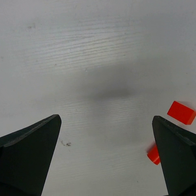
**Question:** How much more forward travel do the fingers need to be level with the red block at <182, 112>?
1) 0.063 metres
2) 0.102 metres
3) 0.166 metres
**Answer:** 1) 0.063 metres

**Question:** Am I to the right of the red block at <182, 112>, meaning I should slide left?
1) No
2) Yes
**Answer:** 1) No

